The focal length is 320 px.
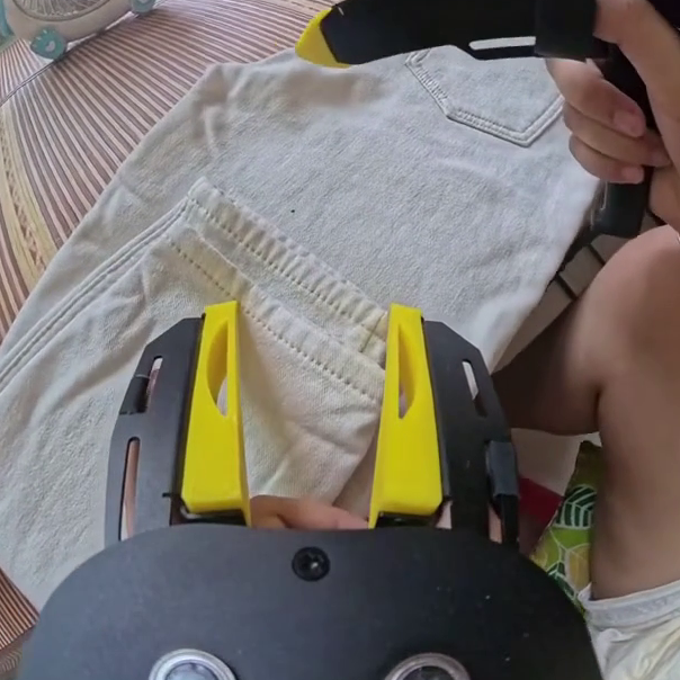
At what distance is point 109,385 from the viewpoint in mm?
210

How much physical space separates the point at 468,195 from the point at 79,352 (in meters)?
0.38

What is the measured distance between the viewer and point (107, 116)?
0.937 feet

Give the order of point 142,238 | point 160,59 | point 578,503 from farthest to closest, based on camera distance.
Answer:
point 578,503, point 160,59, point 142,238

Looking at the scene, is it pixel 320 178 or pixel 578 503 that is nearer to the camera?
pixel 320 178

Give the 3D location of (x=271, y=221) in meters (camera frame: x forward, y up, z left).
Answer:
(0.261, 0.104, 0.059)

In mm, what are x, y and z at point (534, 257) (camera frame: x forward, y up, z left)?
(264, 76, -185)

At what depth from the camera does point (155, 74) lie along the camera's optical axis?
1.012 feet

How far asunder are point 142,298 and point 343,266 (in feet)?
0.56

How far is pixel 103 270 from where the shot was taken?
0.22 metres

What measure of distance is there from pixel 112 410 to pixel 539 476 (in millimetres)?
1097

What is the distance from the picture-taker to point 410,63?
292mm

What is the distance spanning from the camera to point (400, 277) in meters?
0.26

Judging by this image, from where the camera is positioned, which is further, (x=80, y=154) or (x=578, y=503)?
(x=578, y=503)

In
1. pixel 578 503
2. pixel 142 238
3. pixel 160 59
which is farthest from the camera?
pixel 578 503

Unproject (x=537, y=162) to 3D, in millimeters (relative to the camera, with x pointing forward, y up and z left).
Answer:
(284, 194, -227)

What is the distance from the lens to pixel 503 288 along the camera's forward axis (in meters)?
0.26

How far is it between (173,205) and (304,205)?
12.1 centimetres

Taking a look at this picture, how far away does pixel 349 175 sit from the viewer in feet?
0.90

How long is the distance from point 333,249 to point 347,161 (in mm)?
97

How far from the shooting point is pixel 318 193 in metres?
0.27

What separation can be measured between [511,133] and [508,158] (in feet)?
0.13
